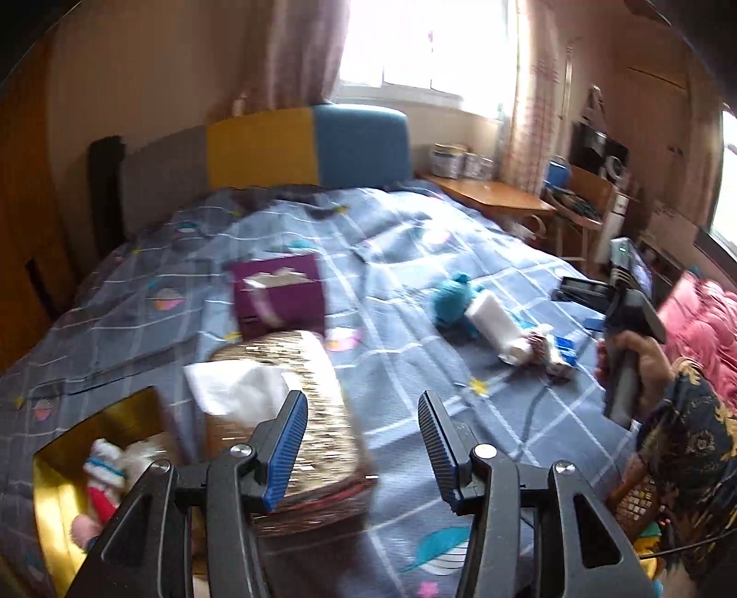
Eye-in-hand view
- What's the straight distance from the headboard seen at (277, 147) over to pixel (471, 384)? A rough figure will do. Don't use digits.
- ninety-three centimetres
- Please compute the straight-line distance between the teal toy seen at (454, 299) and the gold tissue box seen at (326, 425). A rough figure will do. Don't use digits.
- thirty centimetres
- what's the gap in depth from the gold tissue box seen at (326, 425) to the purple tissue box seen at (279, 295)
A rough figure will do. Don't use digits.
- eight centimetres
